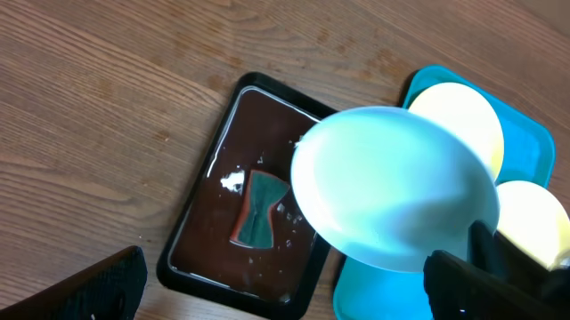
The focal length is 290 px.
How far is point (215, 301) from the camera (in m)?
0.348
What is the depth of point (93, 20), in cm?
34.2
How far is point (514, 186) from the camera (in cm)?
46.6
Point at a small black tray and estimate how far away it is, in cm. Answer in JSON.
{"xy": [250, 301], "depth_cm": 36.9}
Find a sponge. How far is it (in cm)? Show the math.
Pixel: (268, 188)
Endpoints: (249, 247), (272, 175)
Size in pixels = √((272 - 249)² + (247 - 175)²) = 76 px
True size ≈ 9.8 cm
Depth = focal length × true size / size in pixels = 290 × 9.8 / 76 = 37.4 cm
